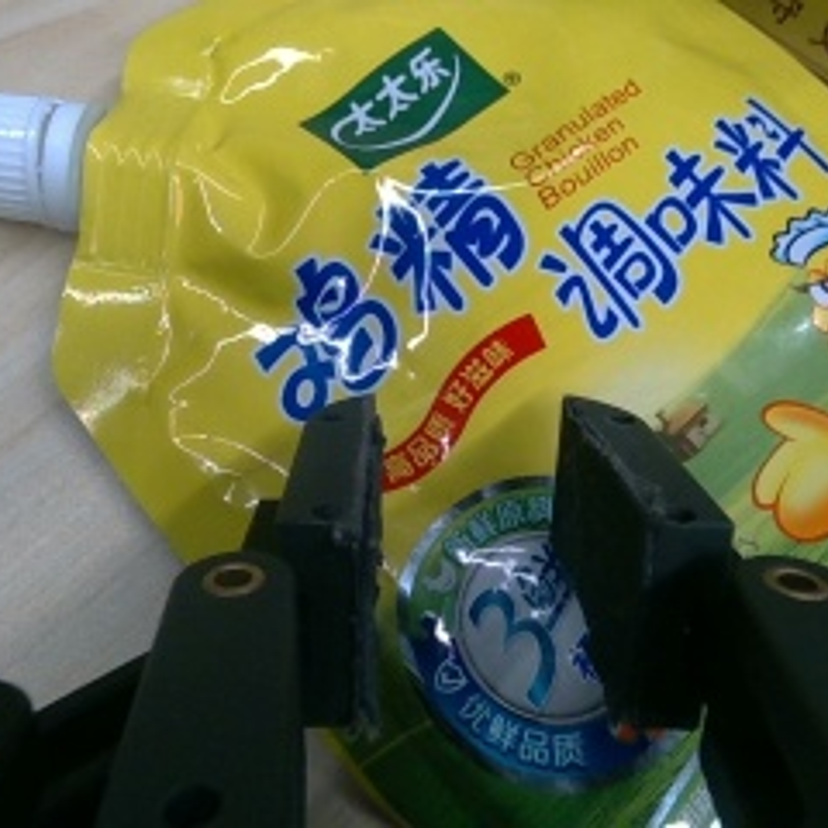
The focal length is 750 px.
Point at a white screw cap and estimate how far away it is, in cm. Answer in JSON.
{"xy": [15, 156], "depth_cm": 12.3}
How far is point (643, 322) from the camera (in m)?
0.118
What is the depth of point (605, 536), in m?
0.080
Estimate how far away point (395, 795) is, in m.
0.092
